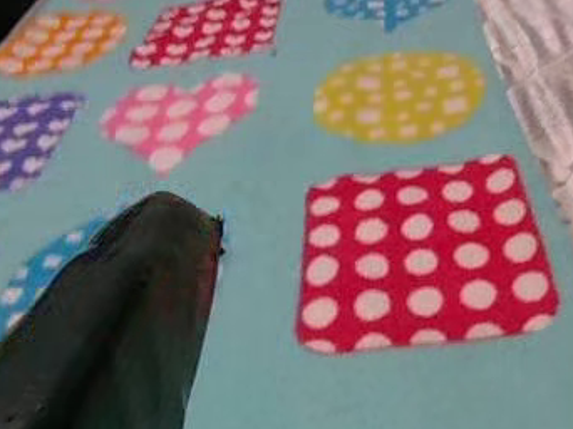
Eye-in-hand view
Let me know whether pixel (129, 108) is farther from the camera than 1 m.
no
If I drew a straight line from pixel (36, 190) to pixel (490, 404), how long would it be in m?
approximately 0.35 m
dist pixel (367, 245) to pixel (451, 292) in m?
approximately 0.06 m
